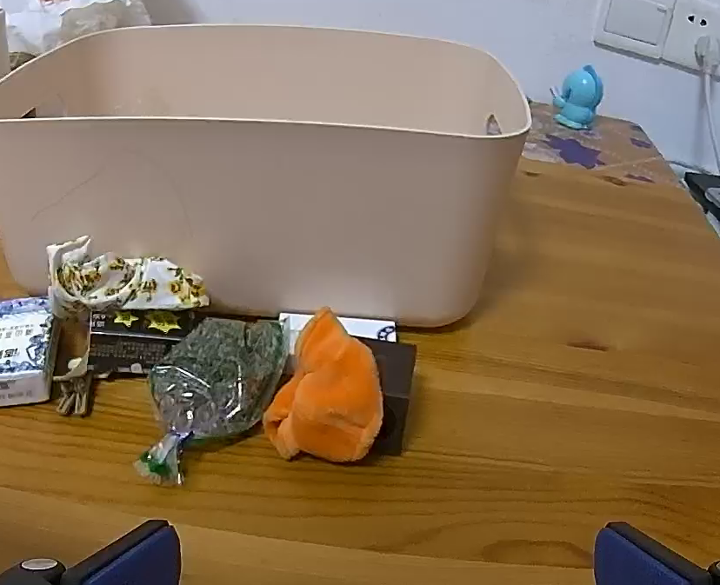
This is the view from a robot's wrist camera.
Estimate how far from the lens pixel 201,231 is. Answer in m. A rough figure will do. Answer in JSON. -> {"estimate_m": 0.30}
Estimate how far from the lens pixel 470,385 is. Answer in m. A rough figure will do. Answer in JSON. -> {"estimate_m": 0.32}
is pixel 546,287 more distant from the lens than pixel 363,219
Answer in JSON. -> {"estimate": true}
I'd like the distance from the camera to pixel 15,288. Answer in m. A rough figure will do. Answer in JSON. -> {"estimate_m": 0.36}
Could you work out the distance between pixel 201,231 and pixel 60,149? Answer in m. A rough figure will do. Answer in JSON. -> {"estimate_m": 0.08}
